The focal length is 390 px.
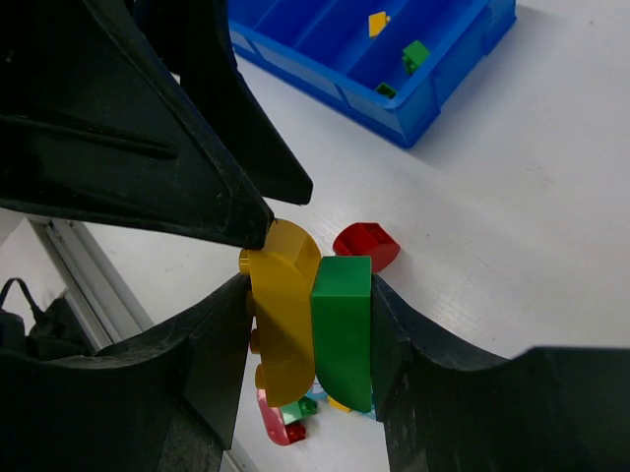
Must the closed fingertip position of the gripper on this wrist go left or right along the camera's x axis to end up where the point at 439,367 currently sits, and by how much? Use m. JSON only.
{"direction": "right", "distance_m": 0.025}

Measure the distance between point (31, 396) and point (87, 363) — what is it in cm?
2.1

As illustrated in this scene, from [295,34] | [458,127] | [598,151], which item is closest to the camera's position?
[598,151]

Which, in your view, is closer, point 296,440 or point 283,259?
point 283,259

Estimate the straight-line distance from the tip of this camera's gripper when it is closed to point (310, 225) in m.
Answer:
0.284

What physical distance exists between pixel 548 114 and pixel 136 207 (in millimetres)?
389

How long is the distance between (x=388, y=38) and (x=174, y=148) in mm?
375

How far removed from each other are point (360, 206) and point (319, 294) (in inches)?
11.77

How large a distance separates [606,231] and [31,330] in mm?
687

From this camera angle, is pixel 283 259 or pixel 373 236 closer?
pixel 283 259

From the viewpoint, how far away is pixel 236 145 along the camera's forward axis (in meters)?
0.194

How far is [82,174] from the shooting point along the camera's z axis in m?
0.114

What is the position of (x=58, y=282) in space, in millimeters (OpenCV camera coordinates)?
(-385, 72, 555)

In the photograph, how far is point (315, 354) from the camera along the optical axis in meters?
0.131

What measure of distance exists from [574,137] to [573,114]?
2.4 cm

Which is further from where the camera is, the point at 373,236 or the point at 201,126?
the point at 373,236

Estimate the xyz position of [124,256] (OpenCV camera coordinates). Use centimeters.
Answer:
(-27.6, 3.2, 53.2)

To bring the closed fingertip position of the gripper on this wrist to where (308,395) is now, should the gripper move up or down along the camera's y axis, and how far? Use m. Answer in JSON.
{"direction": "down", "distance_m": 0.126}

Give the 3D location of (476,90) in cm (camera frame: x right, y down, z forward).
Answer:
(16.2, -15.1, 40.7)

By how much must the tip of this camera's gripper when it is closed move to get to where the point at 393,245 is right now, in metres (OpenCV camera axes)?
(0.070, -0.008, 0.208)

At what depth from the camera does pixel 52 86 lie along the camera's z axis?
0.109 metres

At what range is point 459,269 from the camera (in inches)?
13.98

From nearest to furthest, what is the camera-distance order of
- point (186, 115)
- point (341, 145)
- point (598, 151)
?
1. point (186, 115)
2. point (598, 151)
3. point (341, 145)

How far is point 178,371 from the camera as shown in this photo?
74 millimetres

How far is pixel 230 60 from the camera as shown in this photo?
191mm

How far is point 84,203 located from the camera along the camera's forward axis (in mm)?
112

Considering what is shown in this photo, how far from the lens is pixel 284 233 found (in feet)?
0.445
